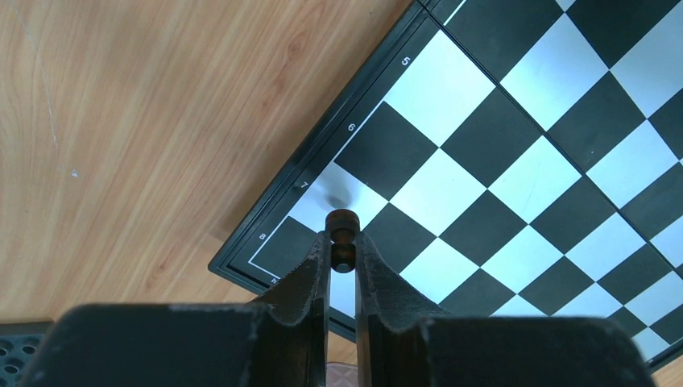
Would the black-and-silver checked chessboard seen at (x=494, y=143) remain out ahead of the end effector after it moves 9 centimeters forward? Write 1 for yes and 0 for no.
=> 0
How far is the black-and-silver checked chessboard displaced sideways from the gripper fingers, in cm? Roughly is fine.
=> 7 centimeters to the right.
